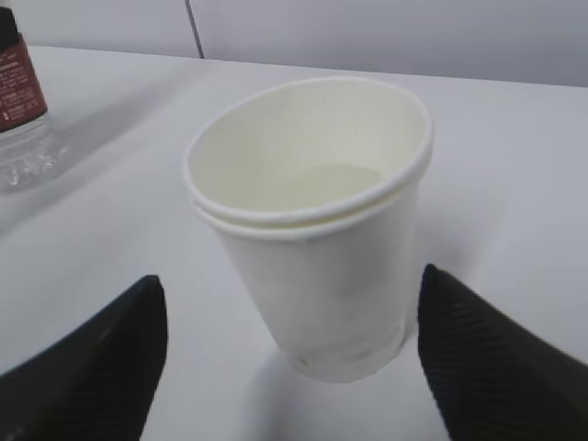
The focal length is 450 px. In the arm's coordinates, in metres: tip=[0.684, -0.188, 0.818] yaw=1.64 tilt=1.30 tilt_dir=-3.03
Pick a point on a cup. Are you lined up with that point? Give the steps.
Cup: at (312, 231)
Where the gripper would land, going straight down: (316, 405)
Gap right in the image ≈ 0.008 m
Gap up in the image ≈ 0.011 m
Image right, in the arm's axes = (cos(yaw), sin(yaw)) = (cos(1.64), sin(1.64)) = (-0.069, 0.998)
Image up, in the arm's axes = (-sin(yaw), cos(yaw)) = (-0.998, -0.069)
Move = gap right × image right + gap up × image up = 0.008 × (-0.069, 0.998) + 0.011 × (-0.998, -0.069) = (-0.012, 0.007) m
Goal = tip + move = (0.684, -0.188) + (-0.012, 0.007) = (0.672, -0.181) m
Distance to move = √((-0.012)² + 0.007²) = 0.014 m
Lined up (within 0.02 m)? 0.014 < 0.02, so yes
